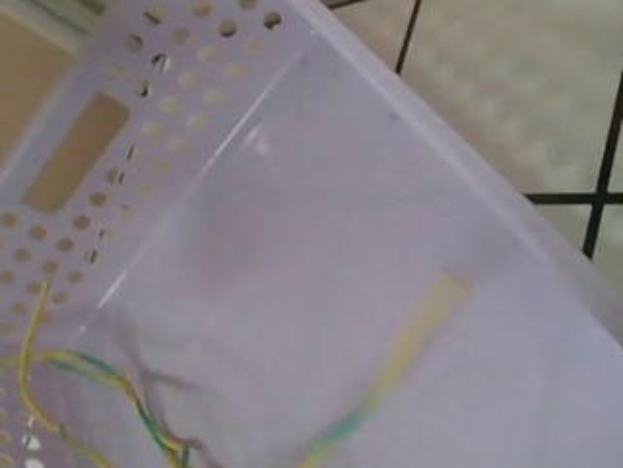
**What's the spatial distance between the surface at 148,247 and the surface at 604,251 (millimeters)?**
240 mm.

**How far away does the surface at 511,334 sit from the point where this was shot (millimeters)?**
230 mm.

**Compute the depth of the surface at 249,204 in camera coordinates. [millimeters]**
347 mm.

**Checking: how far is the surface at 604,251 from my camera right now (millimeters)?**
221 mm.

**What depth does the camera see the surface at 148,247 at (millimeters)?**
392 mm.

